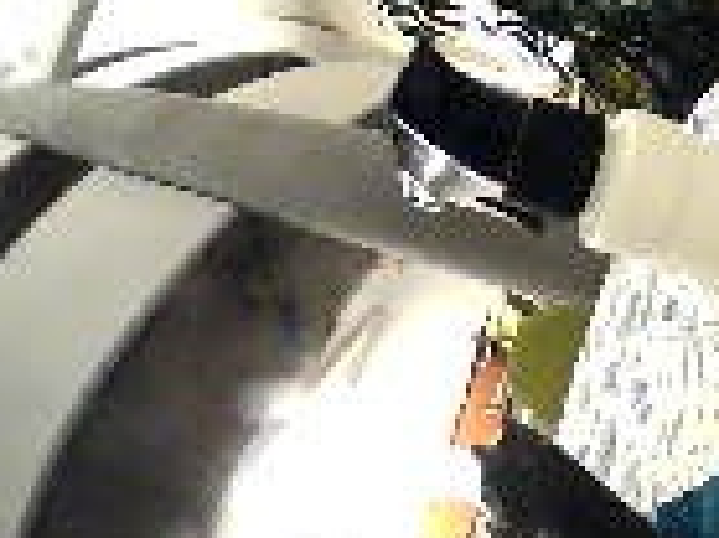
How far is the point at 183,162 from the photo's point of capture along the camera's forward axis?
237.2cm

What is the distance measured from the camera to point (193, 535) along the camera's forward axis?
2.643 m

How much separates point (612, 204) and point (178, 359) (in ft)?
7.992

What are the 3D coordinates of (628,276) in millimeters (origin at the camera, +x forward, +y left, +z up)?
(563, -452, -14)

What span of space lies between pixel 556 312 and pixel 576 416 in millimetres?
824

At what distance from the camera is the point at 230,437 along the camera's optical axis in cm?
292.6

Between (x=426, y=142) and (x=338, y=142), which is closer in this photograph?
(x=426, y=142)

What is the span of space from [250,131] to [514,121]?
233.9 centimetres

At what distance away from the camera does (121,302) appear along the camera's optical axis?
1.860 m

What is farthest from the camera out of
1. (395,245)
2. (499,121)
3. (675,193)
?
(395,245)

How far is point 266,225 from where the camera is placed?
257.7 centimetres

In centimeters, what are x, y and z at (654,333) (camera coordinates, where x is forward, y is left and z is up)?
(41.1, -37.7, -8.8)

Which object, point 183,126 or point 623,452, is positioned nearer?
point 623,452

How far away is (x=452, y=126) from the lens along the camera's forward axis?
9.5 cm

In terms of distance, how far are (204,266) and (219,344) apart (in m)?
0.581

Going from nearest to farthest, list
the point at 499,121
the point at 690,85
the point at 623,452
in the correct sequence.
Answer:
the point at 499,121, the point at 623,452, the point at 690,85

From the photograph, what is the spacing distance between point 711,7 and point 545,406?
175.1cm

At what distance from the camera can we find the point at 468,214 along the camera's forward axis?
1.820 meters

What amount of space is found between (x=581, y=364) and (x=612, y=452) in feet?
0.947

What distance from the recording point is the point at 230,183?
2.259 metres

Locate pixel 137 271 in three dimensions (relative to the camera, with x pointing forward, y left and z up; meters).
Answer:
(1.999, 1.167, -0.013)

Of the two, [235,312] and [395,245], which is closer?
[395,245]

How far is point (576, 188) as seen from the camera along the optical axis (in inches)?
3.54
